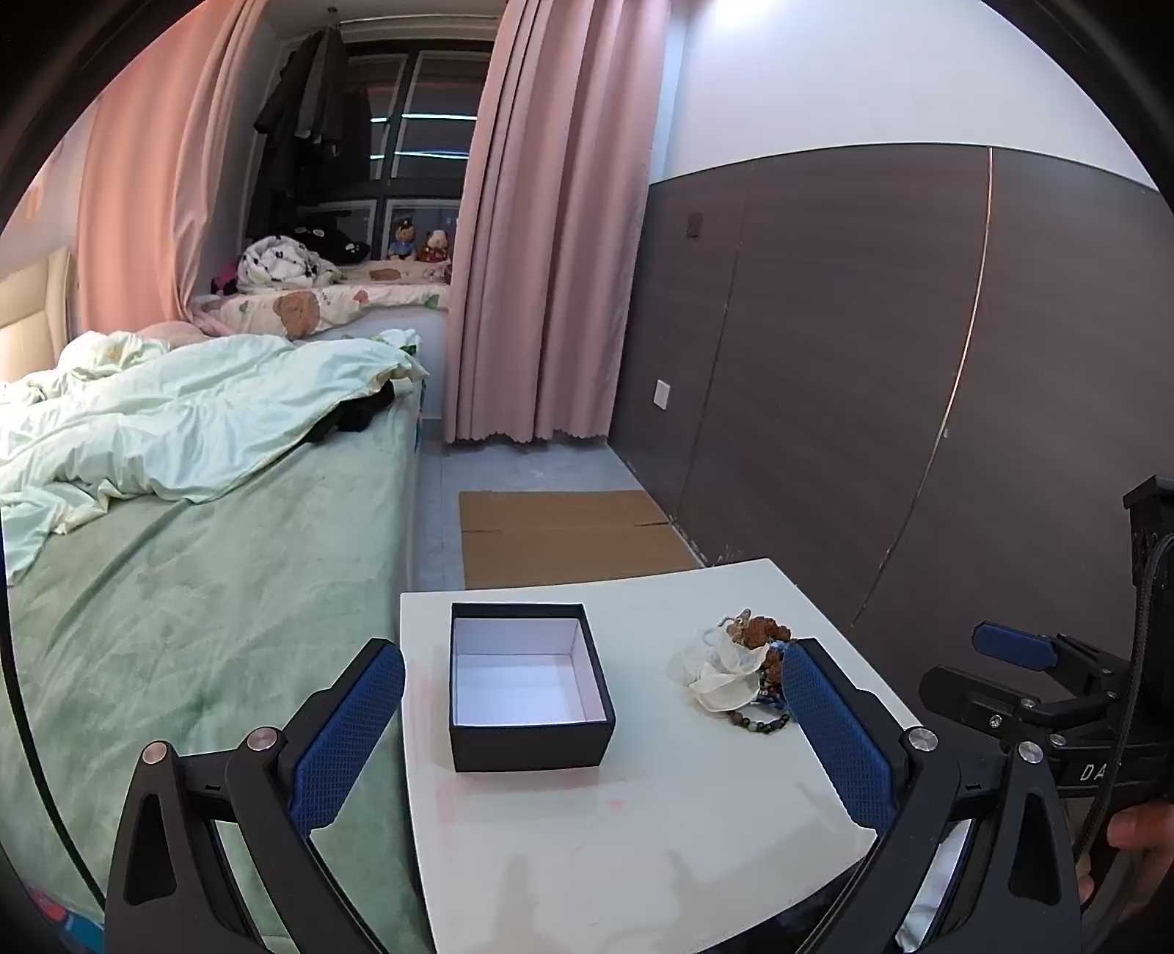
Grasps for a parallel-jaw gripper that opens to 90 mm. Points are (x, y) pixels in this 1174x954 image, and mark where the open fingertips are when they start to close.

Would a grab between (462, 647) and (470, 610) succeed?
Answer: No

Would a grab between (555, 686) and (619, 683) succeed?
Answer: Yes

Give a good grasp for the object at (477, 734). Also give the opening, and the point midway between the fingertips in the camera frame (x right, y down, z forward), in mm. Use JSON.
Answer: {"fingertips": [[559, 690], [615, 682]], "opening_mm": 44, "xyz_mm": [-2, 131, 319]}

